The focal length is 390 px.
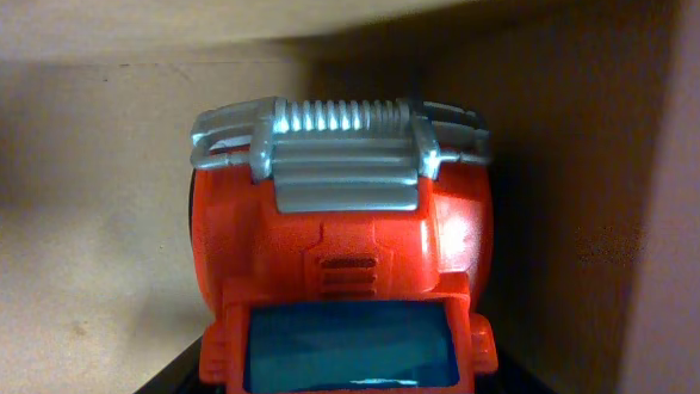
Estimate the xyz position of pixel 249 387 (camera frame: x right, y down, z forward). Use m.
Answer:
(-0.016, 0.030, 0.060)

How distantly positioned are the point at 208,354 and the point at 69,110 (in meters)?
0.10

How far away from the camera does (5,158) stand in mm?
124

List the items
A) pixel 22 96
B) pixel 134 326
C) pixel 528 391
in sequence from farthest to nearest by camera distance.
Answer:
pixel 134 326 > pixel 22 96 > pixel 528 391

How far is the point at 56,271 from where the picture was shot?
0.13 m

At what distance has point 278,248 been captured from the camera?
6.3 cm

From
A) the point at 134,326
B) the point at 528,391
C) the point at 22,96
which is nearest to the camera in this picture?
the point at 528,391

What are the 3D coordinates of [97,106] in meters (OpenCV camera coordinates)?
(-0.083, -0.029, 0.125)

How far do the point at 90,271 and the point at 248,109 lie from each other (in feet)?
0.35

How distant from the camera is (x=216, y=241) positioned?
6.6 cm

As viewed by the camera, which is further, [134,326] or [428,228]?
[134,326]

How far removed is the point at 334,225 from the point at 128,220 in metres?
0.10

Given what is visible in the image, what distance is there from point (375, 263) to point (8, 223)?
13.5 cm

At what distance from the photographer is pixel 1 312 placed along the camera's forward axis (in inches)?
5.26

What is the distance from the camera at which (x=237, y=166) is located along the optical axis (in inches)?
2.68

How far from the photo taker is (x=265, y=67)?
0.13 meters

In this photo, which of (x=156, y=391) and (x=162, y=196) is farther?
(x=162, y=196)

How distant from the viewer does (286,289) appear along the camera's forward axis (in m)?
0.07

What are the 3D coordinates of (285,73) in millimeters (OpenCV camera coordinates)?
(-22, -42, 131)

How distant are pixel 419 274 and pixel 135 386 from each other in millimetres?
140

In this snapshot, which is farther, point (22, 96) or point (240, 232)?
point (22, 96)

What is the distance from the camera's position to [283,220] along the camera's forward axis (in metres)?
0.06
